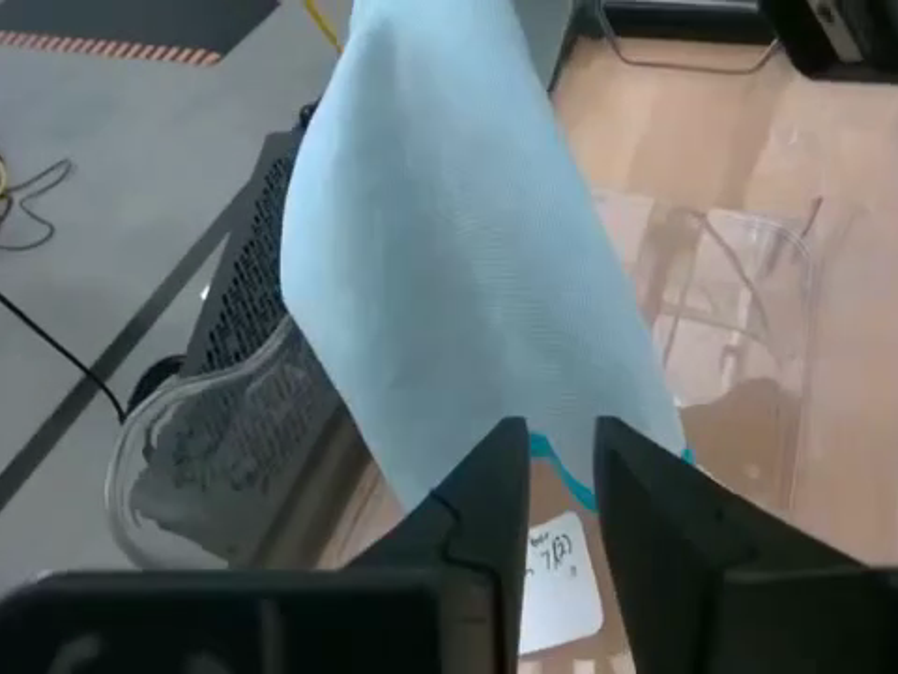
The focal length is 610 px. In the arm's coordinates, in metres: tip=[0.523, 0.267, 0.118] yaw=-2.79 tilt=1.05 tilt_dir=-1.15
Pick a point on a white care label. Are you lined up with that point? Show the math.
White care label: pixel (562, 598)
Spot straight below the gripper: (582, 622)
Offset right in the picture ≈ -0.006 m
Offset up in the picture ≈ 0.007 m
Picture right, in the arm's axes = (cos(yaw), sin(yaw)) = (cos(-2.79), sin(-2.79)) = (-0.939, -0.344)
Picture up, in the arm's axes = (-sin(yaw), cos(yaw)) = (0.344, -0.939)
Move = offset right · picture right + offset up · picture up = -0.006 · (-0.939, -0.344) + 0.007 · (0.344, -0.939) = (0.008, -0.005) m
New position = tip + move = (0.523, 0.267) + (0.008, -0.005) = (0.531, 0.262) m
Length of the move = √(0.008² + (-0.005)²) = 0.009 m
Lined up (within 0.02 m)? 0.009 < 0.02, so yes
